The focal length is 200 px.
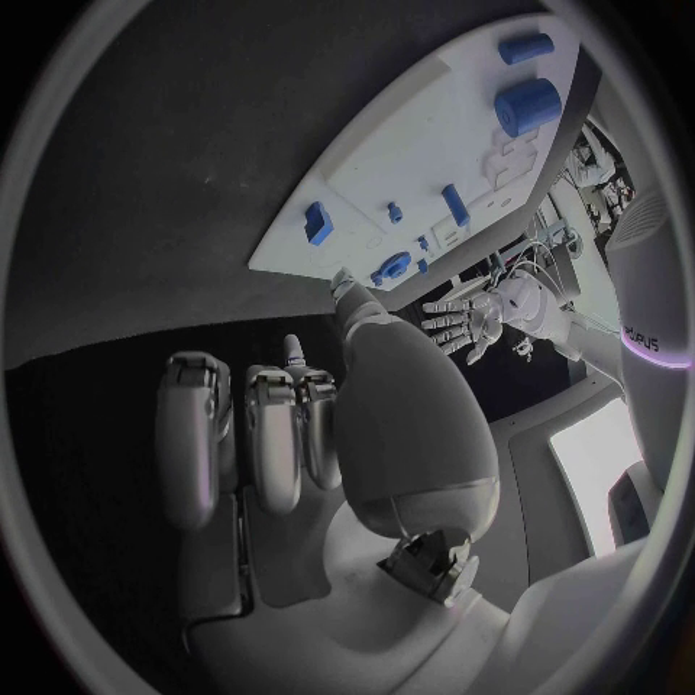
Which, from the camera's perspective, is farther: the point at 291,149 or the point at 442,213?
the point at 442,213

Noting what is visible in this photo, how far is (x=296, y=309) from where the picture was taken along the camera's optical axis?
1.162ft

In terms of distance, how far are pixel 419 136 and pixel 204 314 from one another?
28.2cm

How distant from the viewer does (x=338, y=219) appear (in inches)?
7.07

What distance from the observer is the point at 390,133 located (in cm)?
9.7

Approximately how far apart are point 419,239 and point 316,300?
0.200 metres

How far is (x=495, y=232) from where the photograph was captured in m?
0.400

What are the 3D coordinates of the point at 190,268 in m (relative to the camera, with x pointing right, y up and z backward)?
(-0.146, 0.060, -0.147)

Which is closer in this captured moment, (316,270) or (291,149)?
(291,149)

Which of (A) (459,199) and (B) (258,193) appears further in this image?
(A) (459,199)

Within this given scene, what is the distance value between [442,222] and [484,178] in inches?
3.36

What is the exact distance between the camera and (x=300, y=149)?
0.108 m

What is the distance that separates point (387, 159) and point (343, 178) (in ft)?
0.115

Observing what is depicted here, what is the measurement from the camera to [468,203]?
0.231 meters

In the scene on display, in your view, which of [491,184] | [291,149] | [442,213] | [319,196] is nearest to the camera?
[291,149]

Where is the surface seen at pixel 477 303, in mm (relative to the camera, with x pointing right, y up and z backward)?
(314, 81, -390)

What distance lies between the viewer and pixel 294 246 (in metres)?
0.190

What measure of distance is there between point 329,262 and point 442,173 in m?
0.161

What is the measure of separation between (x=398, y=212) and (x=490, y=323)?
358 millimetres

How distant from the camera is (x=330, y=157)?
0.370 ft

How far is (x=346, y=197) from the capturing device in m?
0.140

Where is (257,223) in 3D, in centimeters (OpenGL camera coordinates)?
(-7.5, 8.6, -14.9)

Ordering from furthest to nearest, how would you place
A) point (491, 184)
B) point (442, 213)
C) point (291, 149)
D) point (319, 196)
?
1. point (442, 213)
2. point (491, 184)
3. point (319, 196)
4. point (291, 149)
